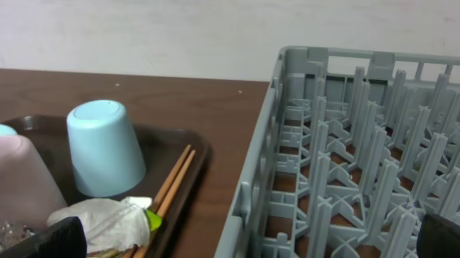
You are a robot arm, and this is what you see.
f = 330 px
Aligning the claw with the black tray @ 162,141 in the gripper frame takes 4.7 inches left and 5.0 inches down.
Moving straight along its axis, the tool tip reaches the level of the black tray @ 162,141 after 12.2 inches.
